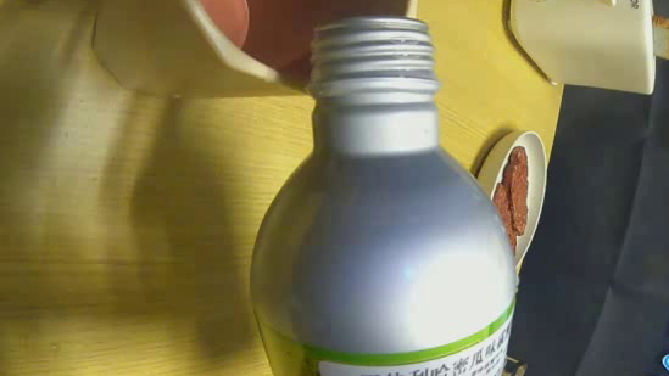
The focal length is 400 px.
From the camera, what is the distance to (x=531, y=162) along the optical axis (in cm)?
48.0

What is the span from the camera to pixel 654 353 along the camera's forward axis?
1.592 ft

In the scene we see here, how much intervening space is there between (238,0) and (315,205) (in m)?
0.191

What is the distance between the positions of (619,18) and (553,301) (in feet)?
1.892

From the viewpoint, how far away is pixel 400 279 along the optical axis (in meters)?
0.069

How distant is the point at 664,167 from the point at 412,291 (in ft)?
2.399

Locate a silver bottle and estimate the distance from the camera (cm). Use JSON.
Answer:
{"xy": [384, 271], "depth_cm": 6.9}

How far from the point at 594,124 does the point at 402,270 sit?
73.8 cm

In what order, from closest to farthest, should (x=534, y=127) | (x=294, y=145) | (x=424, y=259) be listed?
1. (x=424, y=259)
2. (x=294, y=145)
3. (x=534, y=127)

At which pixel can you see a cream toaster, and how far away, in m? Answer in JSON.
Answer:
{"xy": [585, 28], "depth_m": 0.318}

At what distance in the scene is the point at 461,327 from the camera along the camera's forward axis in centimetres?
7.0

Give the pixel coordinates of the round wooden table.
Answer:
[12, 259]

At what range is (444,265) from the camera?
0.231 feet

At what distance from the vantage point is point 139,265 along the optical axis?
20.7 cm

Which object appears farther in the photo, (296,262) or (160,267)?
(160,267)

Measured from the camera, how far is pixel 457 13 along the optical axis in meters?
0.336

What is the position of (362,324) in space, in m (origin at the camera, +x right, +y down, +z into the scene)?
(0.005, 0.028, 0.069)

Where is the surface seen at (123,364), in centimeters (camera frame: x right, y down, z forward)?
(-13.9, 11.7, 20.3)

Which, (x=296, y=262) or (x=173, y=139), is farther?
(x=173, y=139)

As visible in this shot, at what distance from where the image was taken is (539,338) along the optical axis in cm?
63.4
